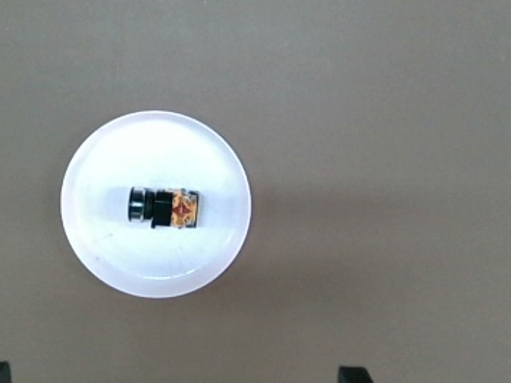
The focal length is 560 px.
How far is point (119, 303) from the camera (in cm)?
57.2
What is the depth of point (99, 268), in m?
0.56
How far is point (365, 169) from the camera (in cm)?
55.2
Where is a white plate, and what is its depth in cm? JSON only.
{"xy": [147, 148], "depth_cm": 54.7}
